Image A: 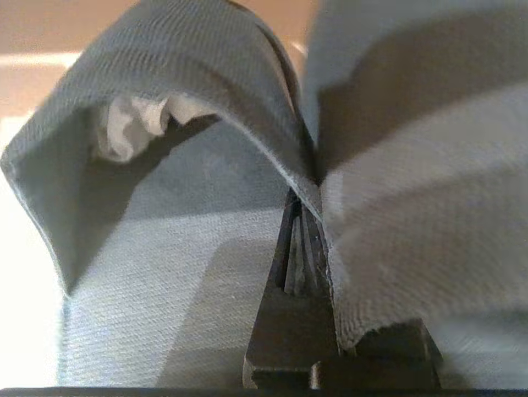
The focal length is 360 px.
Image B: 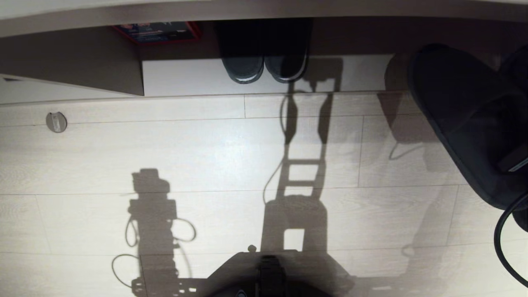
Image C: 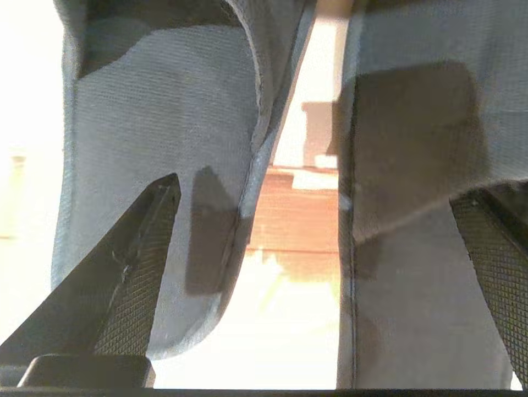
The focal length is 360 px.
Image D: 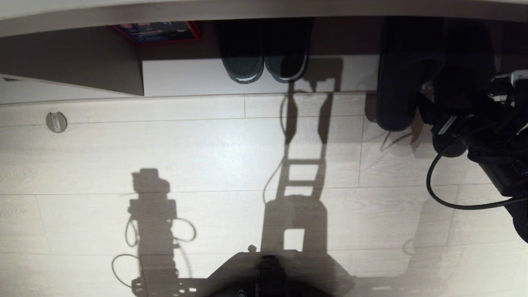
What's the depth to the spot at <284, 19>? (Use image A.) It's 268 millimeters away.
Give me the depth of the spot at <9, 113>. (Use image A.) Roughly 293 millimeters.
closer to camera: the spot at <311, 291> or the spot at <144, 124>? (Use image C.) Looks like the spot at <144, 124>.
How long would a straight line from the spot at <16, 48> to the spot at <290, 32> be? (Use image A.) Just about 213 millimeters.
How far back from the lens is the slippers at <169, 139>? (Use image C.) Around 140 millimeters.
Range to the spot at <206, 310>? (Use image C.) Estimated at 143 millimeters.
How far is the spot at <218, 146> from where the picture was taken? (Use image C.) 140 millimeters from the camera.
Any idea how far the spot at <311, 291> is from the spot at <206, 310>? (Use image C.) Somewhere around 121 millimeters.
